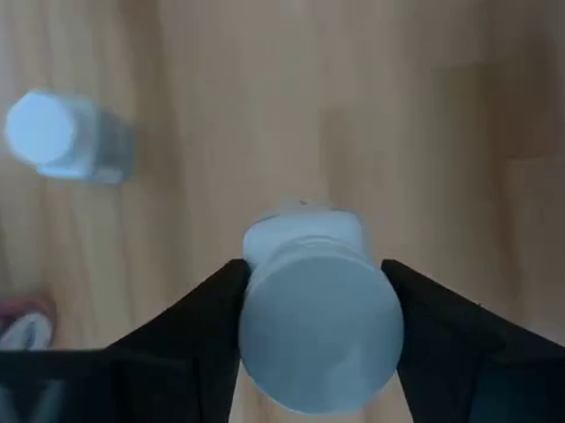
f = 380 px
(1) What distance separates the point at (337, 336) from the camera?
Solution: 0.090m
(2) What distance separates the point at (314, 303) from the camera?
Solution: 0.090m
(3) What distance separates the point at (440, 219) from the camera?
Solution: 0.301m
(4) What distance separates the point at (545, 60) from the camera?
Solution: 0.302m
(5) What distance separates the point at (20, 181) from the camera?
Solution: 0.290m
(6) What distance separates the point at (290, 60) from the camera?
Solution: 0.295m
